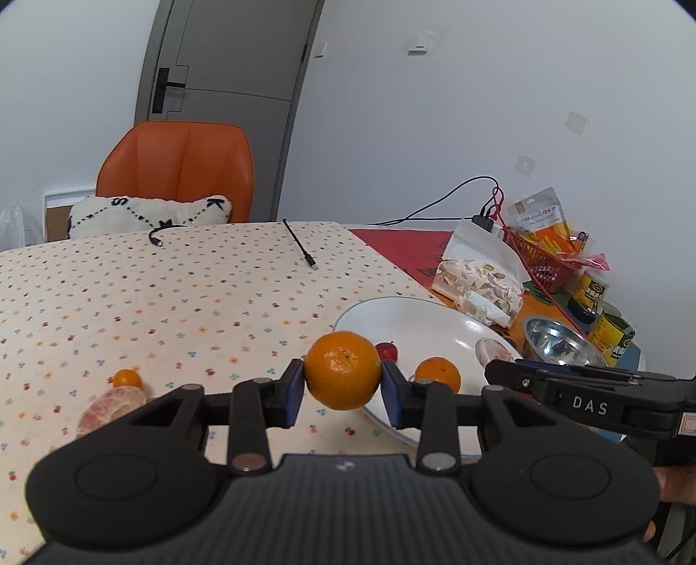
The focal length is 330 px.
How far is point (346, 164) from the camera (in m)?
1.347
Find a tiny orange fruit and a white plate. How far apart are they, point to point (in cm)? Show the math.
Tiny orange fruit: at (342, 363), depth ≈ 14.0 cm
White plate: at (424, 328), depth ≈ 34.5 cm
Difference across the image ≈ 8.8 cm
Depth difference = 34.5 - 14.0 = 20.5 cm
Distance = √(difference across the image² + depth difference²) = √(8.8² + 20.5²) = 22.3 cm
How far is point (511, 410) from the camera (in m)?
0.083
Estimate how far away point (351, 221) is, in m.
1.368
